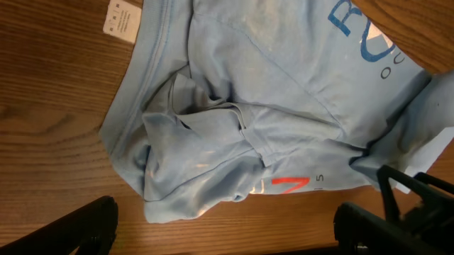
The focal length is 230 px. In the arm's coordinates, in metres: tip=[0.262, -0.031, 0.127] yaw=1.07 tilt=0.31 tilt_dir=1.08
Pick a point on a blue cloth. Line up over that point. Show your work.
Blue cloth: at (270, 84)
Where the gripper would land: (181, 101)
Gap right in the image ~ 0.090 m
Gap up in the image ~ 0.010 m
Image right, in the arm's axes = (cos(yaw), sin(yaw)) = (cos(1.07), sin(1.07)) = (0.480, 0.877)
Image up, in the arm's axes = (-sin(yaw), cos(yaw)) = (-0.877, 0.480)
Move = gap right * image right + gap up * image up = 0.090 * (0.480, 0.877) + 0.010 * (-0.877, 0.480) = (0.034, 0.084) m
Goal = tip + move = (0.262, -0.031) + (0.034, 0.084) = (0.296, 0.053) m
Distance to move = sqrt(0.034**2 + 0.084**2) = 0.091 m
Lined up already (within 0.02 m)? 0.091 >= 0.02, so no
